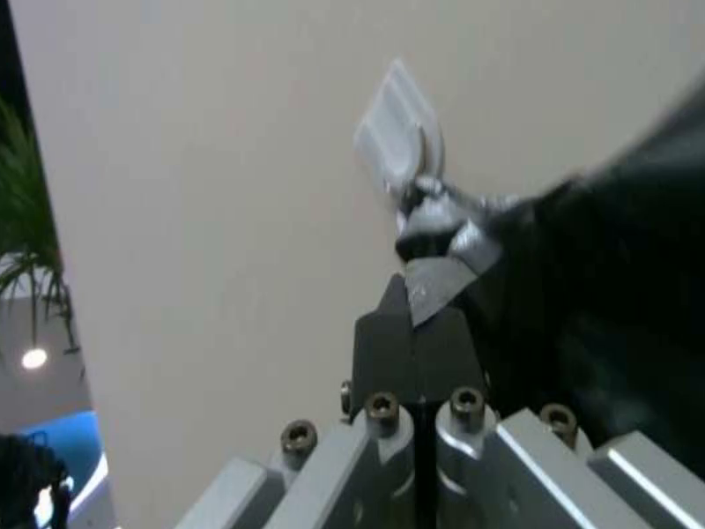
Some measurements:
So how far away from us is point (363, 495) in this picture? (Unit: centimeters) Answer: approx. 8.1 centimeters
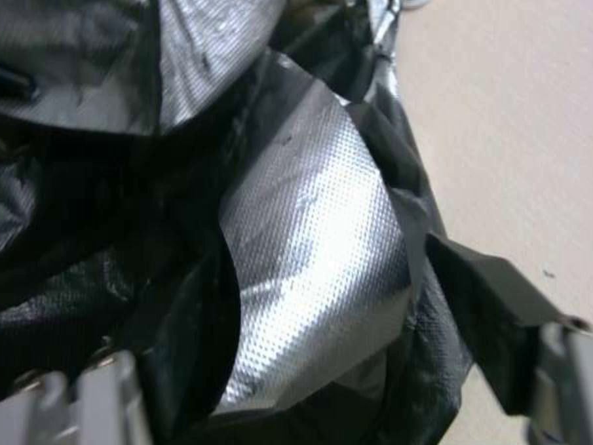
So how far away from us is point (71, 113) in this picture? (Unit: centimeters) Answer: approx. 12.2 centimeters
